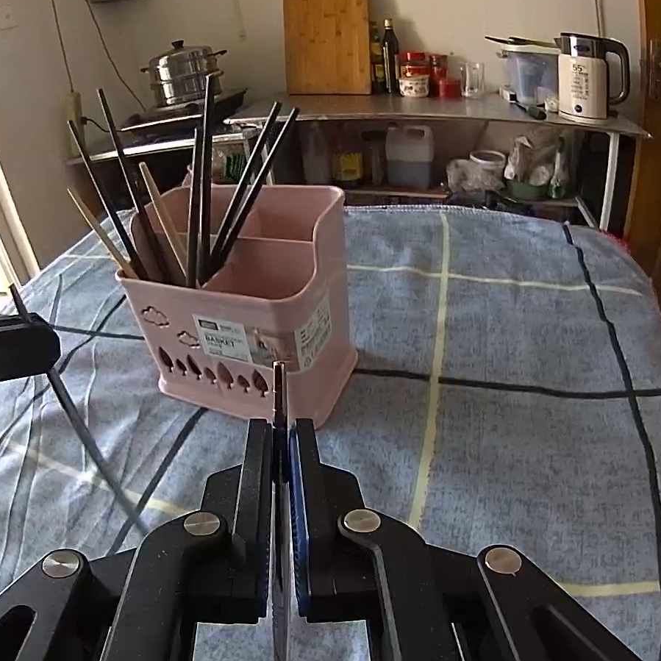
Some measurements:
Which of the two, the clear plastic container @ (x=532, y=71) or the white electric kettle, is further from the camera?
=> I'd go with the clear plastic container.
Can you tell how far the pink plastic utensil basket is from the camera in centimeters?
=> About 29.7 centimetres.
